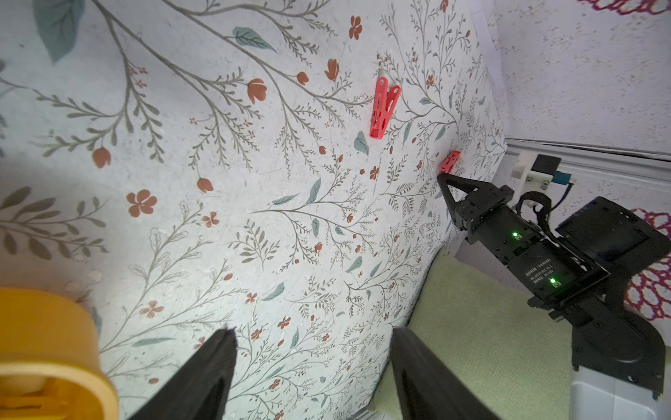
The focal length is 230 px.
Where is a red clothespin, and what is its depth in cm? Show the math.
Pixel: (448, 165)
Opposite edges: (443, 173), (457, 151)
Apparent span = √((457 - 443)² + (173 - 151)²) = 26 px
Real span ≈ 4.8 cm
Depth = focal length × real span / apparent span = 230 × 4.8 / 26 = 42.5 cm
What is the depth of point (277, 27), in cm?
16.9
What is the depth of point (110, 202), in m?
0.14
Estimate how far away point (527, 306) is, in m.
0.45
